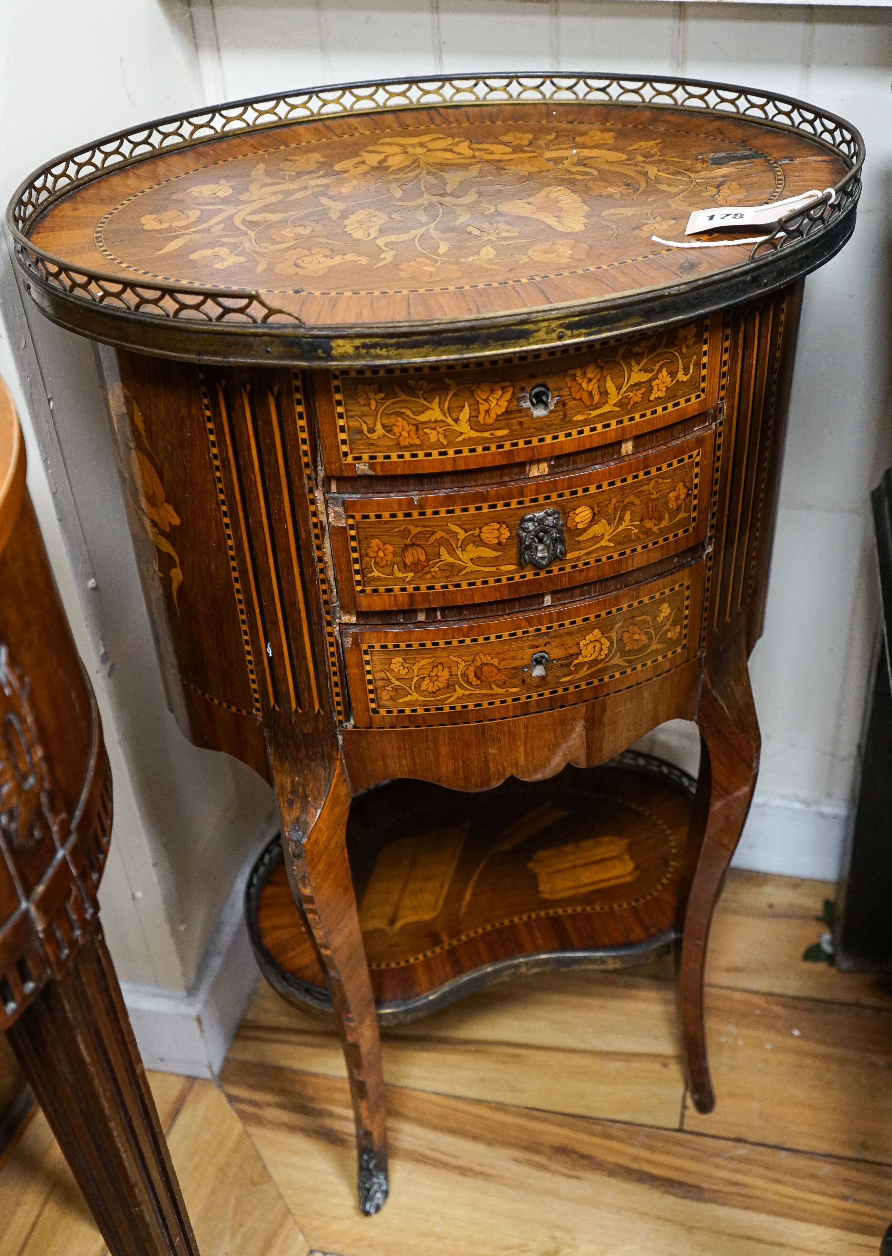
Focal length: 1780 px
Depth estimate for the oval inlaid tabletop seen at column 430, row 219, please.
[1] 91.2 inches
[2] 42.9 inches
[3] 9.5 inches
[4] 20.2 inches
[2]

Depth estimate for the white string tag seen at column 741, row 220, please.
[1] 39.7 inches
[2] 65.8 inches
[1]

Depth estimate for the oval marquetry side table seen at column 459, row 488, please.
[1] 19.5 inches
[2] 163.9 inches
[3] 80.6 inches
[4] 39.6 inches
[4]

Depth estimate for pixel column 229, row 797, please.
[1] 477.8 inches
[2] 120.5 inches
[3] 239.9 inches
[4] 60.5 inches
[4]

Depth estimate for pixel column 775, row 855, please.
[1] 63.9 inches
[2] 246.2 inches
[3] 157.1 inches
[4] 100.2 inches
[1]

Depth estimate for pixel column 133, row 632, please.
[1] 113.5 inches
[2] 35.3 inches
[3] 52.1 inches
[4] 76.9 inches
[3]

